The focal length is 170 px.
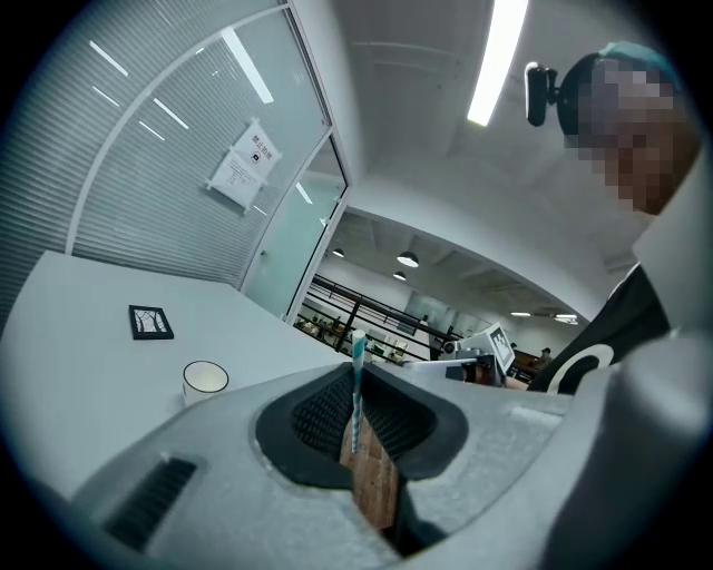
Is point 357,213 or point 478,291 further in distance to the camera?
point 478,291

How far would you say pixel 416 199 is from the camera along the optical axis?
2133mm

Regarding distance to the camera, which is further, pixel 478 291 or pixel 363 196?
pixel 478 291

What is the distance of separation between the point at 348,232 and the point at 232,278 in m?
3.88

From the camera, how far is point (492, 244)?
1871 mm

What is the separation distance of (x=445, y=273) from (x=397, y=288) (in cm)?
138.3

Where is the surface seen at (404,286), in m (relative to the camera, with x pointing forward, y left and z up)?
(4.139, -1.211, -0.090)

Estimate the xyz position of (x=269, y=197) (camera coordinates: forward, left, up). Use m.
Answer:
(1.059, 0.637, 0.622)

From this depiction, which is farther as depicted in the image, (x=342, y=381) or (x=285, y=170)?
(x=285, y=170)

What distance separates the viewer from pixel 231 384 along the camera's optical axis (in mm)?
298

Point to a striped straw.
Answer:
(357, 403)

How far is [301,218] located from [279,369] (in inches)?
58.83

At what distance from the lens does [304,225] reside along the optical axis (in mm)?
1694

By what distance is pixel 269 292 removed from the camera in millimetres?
1572

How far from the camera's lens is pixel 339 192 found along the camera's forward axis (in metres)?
2.06

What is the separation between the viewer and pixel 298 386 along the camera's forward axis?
70 millimetres

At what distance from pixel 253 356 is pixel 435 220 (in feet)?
7.71

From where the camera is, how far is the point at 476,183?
2.02 m
